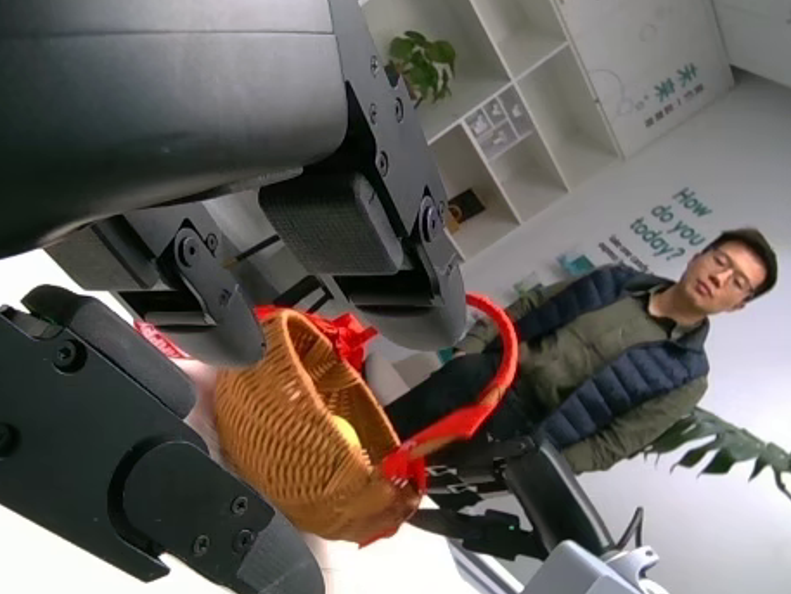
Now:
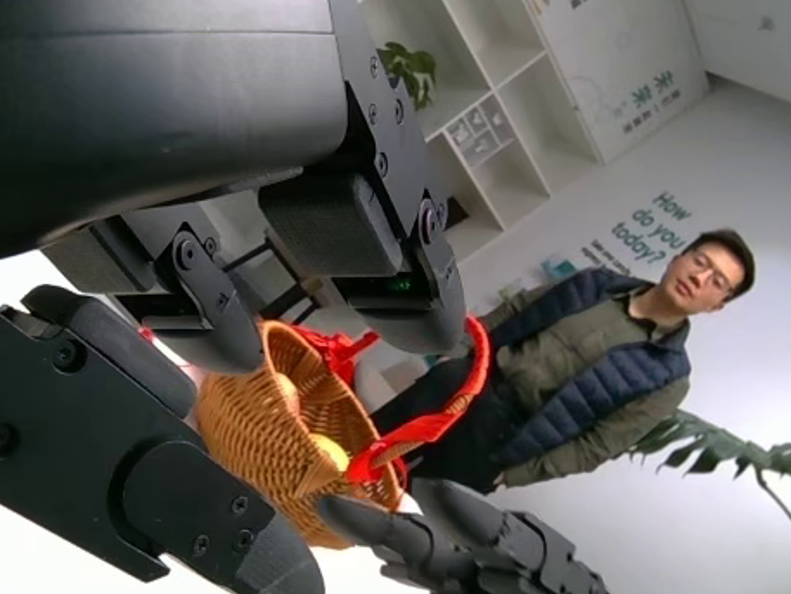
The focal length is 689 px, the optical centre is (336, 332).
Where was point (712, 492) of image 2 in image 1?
[726, 494]
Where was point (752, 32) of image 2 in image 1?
[780, 25]
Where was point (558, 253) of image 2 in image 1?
[574, 248]
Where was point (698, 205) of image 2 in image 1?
[719, 201]
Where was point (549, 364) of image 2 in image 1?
[567, 361]
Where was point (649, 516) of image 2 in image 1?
[662, 516]
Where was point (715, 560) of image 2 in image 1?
[729, 561]
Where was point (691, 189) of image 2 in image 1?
[713, 184]
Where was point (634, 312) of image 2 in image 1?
[653, 310]
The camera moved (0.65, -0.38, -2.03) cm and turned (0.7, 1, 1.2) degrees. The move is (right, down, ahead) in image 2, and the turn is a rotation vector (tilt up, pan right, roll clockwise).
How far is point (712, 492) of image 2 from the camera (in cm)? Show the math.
In image 1: (726, 494)
Lens distortion: small
Corrected for the turn = (726, 494) rotated by (-0.7, -1, -1.2) degrees = (715, 493)
Disparity in x = 715 - 712 = 3 px, too small to triangulate
Estimated depth ~ 262.9 cm
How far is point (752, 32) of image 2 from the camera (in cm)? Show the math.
In image 1: (780, 25)
Lens distortion: small
Corrected for the turn = (780, 25) rotated by (-0.7, -1, -1.2) degrees = (755, 29)
Disparity in x = 755 - 752 = 3 px, too small to triangulate
Estimated depth ~ 333.5 cm
